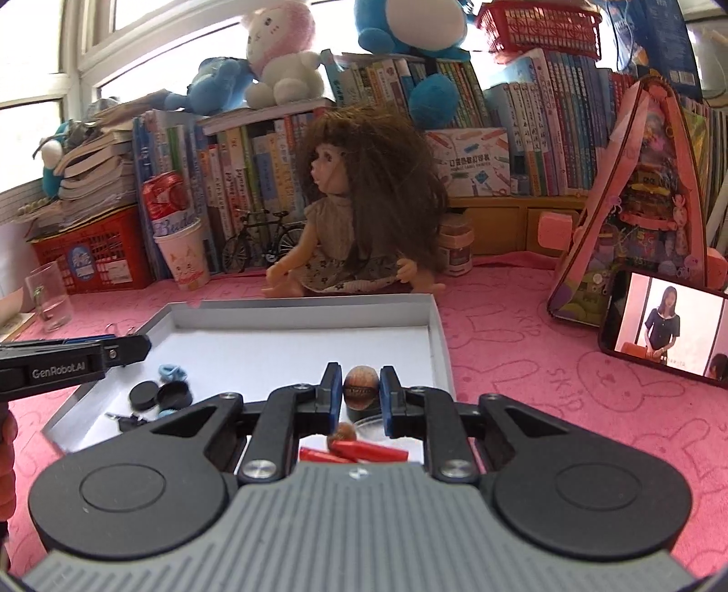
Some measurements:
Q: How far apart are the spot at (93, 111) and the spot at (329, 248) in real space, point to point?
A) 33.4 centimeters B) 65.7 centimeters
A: B
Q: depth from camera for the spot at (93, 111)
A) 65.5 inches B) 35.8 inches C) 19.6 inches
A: C
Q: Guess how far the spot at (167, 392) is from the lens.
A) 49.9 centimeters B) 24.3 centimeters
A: B
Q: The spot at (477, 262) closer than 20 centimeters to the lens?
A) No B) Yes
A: A
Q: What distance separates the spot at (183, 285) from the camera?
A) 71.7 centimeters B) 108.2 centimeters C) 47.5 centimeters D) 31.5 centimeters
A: C
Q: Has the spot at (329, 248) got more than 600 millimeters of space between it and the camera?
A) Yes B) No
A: B
